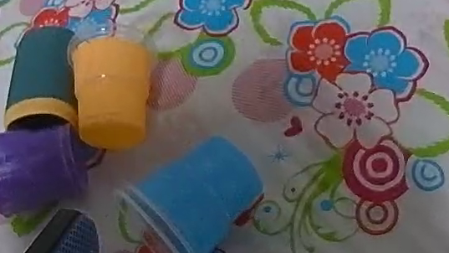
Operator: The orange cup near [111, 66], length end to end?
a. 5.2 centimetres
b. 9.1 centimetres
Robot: b
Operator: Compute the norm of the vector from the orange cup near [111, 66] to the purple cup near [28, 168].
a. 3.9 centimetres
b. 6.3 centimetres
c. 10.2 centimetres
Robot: c
